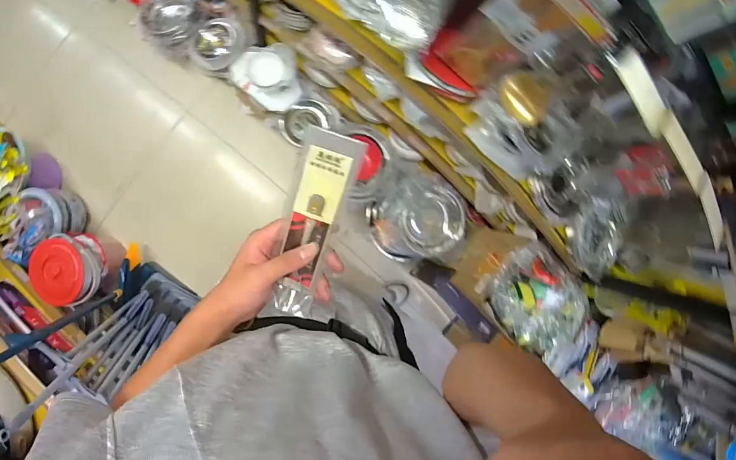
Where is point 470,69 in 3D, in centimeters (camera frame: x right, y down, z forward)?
(21.9, -31.7, 72.3)

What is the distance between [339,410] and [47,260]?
45.59 inches

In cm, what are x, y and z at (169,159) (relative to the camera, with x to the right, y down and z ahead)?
(-76.7, -29.2, 138.4)

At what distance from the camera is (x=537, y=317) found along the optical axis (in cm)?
96.1

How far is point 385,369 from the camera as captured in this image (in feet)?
1.29

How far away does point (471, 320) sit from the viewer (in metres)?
1.32

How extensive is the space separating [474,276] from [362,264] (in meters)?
0.56

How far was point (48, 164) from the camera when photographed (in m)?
1.12

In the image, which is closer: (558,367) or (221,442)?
(221,442)

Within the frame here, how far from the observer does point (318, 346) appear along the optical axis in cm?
39.3

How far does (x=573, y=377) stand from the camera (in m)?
0.97

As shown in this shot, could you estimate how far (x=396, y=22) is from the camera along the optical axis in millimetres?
632

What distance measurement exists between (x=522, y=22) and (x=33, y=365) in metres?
1.39

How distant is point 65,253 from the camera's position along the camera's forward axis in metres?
0.94

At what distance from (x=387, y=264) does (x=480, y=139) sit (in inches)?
30.87

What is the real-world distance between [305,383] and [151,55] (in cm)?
154.9

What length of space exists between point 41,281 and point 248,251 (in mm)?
1005

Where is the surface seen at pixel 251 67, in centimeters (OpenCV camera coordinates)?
(-37.3, -56.6, 122.3)

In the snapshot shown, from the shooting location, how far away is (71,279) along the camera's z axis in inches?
36.10
